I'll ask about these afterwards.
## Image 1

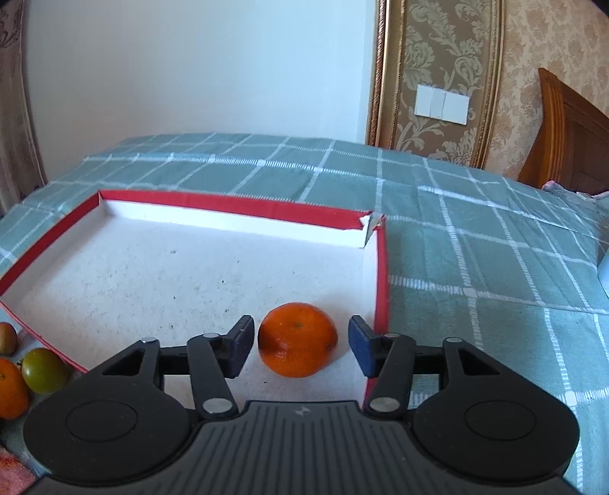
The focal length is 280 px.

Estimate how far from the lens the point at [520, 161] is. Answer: 30.3 inches
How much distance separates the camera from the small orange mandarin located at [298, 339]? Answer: 5.5 inches
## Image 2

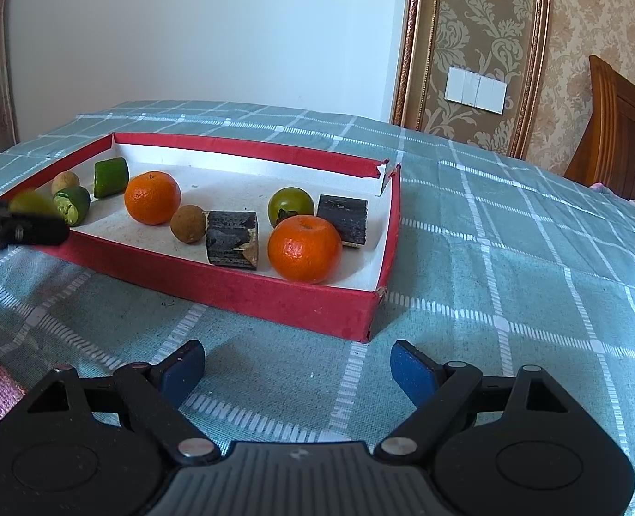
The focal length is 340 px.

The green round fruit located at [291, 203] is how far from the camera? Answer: 9.1 inches
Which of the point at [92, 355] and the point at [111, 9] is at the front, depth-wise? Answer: The point at [92, 355]
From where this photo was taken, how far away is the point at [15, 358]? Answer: 5.0 inches
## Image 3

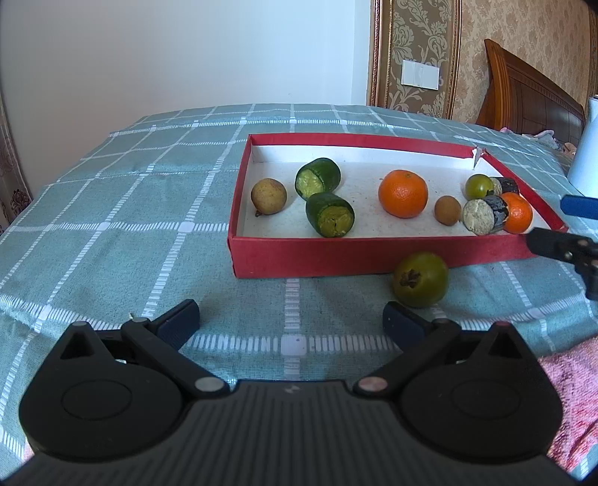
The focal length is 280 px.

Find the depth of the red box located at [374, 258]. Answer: 6.3 inches
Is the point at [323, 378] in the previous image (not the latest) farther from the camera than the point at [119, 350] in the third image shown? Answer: Yes
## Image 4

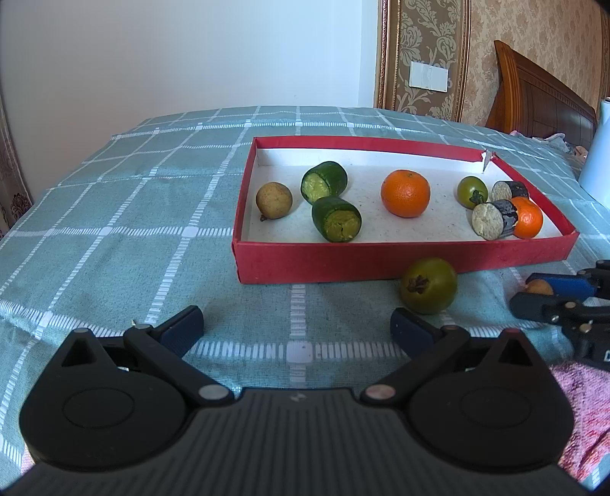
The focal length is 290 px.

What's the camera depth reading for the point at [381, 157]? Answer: 12.1 inches
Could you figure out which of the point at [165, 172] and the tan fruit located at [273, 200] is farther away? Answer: The point at [165, 172]
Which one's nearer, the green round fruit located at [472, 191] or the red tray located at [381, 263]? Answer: The red tray
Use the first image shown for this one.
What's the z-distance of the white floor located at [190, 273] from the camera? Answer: 8.5 inches
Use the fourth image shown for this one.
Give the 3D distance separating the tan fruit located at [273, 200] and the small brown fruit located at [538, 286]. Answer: 7.9 inches
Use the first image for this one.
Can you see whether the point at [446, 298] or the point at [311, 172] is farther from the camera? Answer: The point at [311, 172]
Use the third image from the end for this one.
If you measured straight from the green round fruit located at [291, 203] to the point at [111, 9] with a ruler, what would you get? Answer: 36.9 inches
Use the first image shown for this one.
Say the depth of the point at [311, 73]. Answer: 26.4 inches
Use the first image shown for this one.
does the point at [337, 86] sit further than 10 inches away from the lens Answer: Yes
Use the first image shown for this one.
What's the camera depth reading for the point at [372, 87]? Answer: 24.2 inches
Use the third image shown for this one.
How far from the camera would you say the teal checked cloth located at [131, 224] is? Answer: 8.6 inches
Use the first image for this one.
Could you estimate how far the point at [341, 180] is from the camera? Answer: 14.8 inches
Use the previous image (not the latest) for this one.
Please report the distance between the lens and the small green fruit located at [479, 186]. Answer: 9.1 inches
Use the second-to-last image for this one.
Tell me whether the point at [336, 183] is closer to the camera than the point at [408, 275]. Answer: No
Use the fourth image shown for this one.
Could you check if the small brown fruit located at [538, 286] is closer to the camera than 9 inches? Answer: Yes
